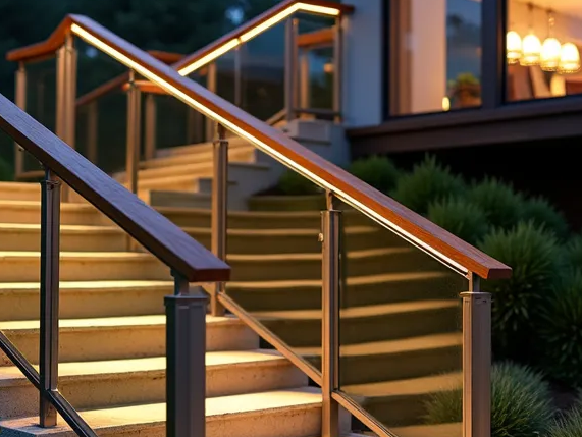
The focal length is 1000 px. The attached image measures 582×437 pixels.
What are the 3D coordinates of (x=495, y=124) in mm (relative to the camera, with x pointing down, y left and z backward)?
(-924, -2025, -10227)

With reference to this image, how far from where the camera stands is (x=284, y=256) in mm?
5284

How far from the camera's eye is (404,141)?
10.9 metres

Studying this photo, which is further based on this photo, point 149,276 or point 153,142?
point 153,142

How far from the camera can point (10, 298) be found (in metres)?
4.57

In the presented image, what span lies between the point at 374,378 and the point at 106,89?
4.92 metres

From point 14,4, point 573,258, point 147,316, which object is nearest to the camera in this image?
point 147,316

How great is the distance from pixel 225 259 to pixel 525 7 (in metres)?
6.26

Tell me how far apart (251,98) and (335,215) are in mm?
5344

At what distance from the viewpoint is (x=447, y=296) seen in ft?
14.9

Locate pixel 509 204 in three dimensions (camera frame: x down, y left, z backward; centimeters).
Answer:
(-11, -174, -823)

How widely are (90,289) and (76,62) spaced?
3628 millimetres

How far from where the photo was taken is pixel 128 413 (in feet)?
14.1

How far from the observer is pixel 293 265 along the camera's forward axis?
5.25 meters

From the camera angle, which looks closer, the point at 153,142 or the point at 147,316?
the point at 147,316

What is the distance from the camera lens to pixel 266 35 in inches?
397

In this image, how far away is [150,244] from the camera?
11.1 feet

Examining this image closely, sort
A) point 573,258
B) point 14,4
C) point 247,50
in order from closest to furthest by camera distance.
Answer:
point 573,258, point 247,50, point 14,4

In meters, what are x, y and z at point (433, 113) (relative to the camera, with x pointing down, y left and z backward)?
(-1.10, -1.49, -10.78)

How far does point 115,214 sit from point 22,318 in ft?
3.90

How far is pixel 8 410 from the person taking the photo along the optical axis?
4.22 metres

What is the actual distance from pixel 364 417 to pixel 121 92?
164 inches

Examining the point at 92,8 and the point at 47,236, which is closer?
the point at 47,236
